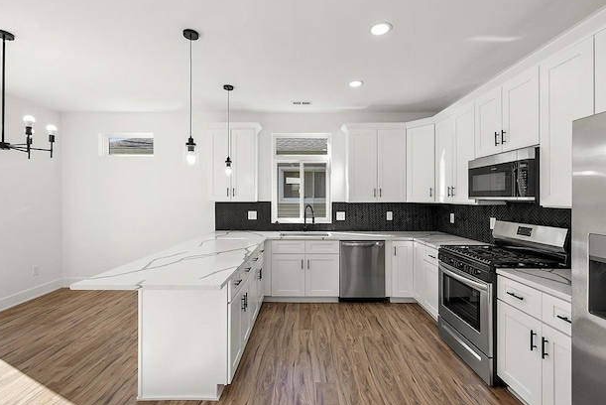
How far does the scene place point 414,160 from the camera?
4.30 meters

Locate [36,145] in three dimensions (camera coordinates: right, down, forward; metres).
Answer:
(-3.65, -0.78, 4.38)

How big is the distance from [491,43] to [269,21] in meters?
1.81

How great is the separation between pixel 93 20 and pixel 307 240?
10.1ft

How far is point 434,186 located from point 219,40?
2962 millimetres

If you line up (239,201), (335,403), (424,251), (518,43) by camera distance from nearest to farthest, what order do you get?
(335,403) < (518,43) < (424,251) < (239,201)

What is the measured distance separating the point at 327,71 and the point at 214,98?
1649 mm

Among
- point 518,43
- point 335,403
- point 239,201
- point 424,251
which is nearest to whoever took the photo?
point 335,403

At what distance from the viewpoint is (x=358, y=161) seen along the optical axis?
444 centimetres

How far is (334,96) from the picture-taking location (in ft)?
13.1

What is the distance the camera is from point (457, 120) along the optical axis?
11.4ft

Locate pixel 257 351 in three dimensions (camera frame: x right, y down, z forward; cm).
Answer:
(-41, 134, 290)

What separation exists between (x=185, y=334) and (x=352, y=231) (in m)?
3.04

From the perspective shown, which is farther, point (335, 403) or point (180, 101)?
point (180, 101)

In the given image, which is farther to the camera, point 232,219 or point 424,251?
point 232,219

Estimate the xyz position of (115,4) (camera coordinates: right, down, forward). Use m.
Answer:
(-1.22, -1.29, 2.08)

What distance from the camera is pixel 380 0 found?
203cm

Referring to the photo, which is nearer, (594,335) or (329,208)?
(594,335)

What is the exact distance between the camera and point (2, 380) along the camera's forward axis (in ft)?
8.07

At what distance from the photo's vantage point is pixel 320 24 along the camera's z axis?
7.58ft

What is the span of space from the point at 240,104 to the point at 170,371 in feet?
10.8

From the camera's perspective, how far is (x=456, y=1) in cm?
203

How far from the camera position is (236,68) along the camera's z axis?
314 centimetres
